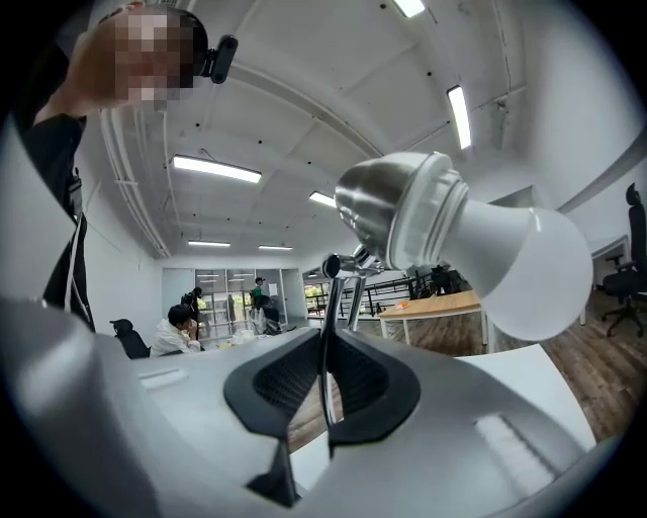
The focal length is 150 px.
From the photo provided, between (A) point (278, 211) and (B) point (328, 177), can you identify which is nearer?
(B) point (328, 177)

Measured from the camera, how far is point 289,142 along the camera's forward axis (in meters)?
2.212

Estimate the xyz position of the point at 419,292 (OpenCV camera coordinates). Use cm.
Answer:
(292.5, 121.9, 439.5)

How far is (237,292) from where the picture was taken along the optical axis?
4764mm

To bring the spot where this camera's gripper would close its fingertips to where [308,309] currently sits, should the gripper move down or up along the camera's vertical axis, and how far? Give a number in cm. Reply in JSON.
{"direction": "down", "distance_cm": 201.4}

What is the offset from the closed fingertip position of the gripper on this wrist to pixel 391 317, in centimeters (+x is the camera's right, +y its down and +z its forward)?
(70.9, 63.2, 143.1)

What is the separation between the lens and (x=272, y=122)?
70.94 inches

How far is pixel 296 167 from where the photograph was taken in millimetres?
2826

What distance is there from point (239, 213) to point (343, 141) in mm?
3481

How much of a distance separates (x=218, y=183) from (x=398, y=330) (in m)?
5.043

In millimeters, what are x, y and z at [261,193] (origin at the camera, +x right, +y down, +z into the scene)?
(-1642, -1510, 3430)

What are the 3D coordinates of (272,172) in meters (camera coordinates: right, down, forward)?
(-1.152, -1.712, 2.832)

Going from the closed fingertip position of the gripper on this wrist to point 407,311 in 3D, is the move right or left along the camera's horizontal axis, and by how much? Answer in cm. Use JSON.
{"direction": "right", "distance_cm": 88.7}

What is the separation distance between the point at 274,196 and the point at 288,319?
4.358 metres

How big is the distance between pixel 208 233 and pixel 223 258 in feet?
3.856

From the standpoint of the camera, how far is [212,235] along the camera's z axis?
489.8 cm

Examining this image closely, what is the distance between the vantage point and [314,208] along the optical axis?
4.482 metres

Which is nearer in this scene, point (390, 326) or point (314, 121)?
point (314, 121)

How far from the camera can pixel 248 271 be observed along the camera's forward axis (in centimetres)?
523.3

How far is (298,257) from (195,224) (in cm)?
391.0

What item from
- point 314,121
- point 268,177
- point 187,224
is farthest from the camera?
point 187,224

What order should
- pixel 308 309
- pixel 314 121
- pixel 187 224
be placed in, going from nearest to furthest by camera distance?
1. pixel 314 121
2. pixel 187 224
3. pixel 308 309

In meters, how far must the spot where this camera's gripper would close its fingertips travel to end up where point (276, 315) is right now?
2.111

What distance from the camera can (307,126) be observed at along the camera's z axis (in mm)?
1975

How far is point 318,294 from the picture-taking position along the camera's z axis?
212.79 inches

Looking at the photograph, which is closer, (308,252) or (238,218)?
(238,218)

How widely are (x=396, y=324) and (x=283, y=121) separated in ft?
15.345
